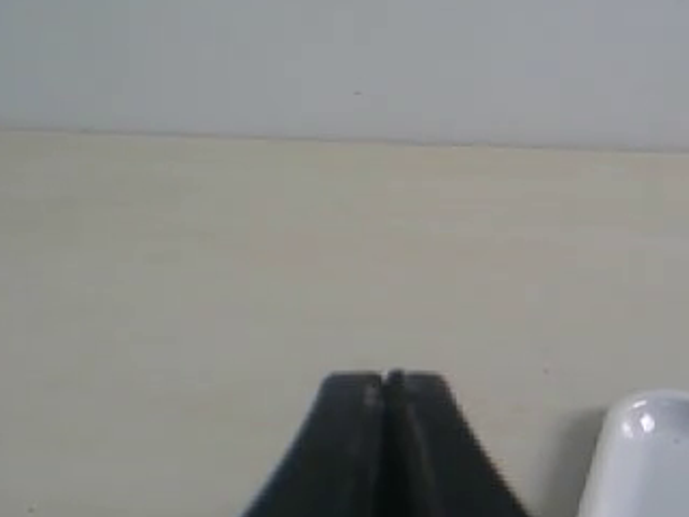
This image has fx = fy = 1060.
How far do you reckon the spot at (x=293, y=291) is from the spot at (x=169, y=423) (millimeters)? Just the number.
110

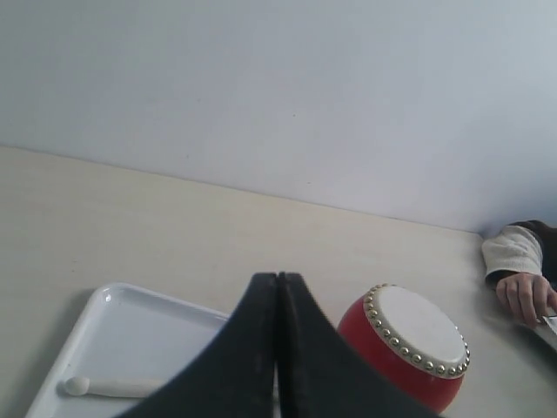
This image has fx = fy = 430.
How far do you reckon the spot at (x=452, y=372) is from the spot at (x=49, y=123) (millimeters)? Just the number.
591

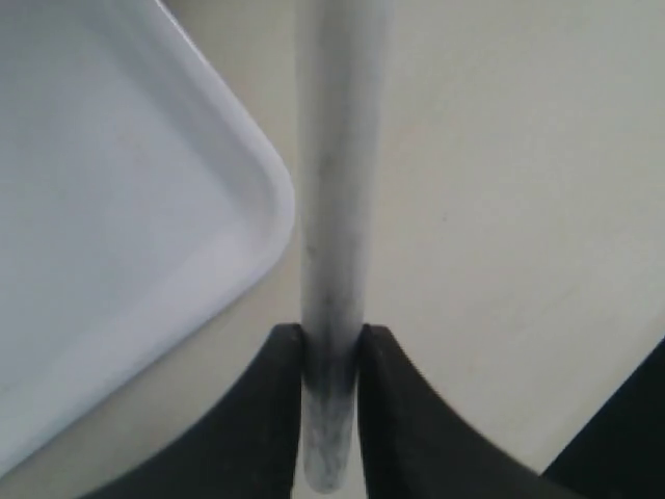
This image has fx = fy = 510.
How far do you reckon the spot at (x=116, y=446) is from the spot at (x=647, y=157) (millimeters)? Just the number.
211

